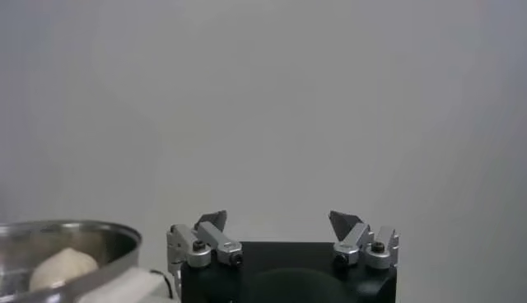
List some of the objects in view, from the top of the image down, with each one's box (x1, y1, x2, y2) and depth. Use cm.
- silver metal bowl: [0, 221, 141, 303]; 42.4 cm
- white garlic bulb: [30, 248, 98, 291]; 37.2 cm

